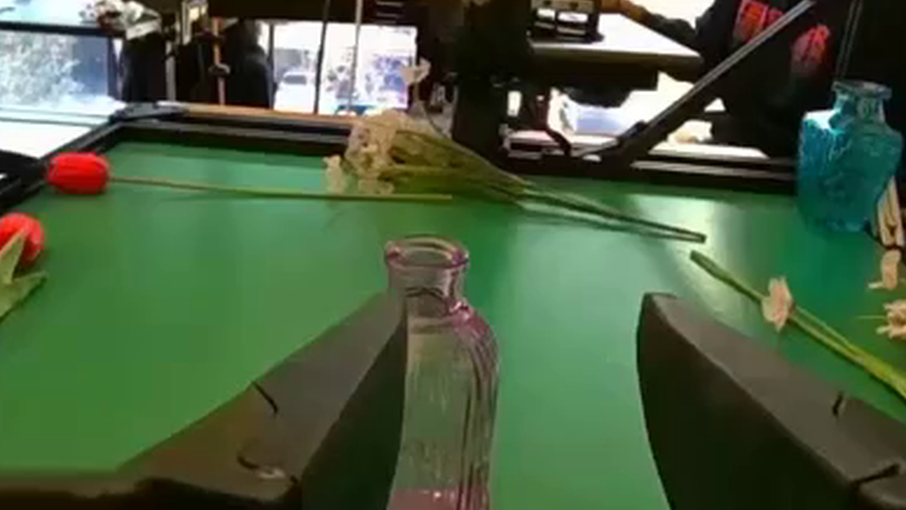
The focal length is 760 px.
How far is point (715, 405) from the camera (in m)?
0.080
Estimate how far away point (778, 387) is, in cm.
7.6
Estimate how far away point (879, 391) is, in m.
0.445
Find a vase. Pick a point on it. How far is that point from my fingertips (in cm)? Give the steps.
Where the fingertips would meet: at (529, 325), depth ≈ 11.0 cm
Vase: at (850, 141), depth ≈ 67.4 cm
Forward = object depth - fingertip depth = 67.4 - 11.0 = 56.4 cm
Right of the fingertips ≈ 34.0 cm
Down from the fingertips ≈ -6.5 cm
Straight-line distance = sqrt(forward^2 + right^2 + down^2) = sqrt(56.4^2 + 34.0^2 + (-6.5)^2) = 66.2 cm
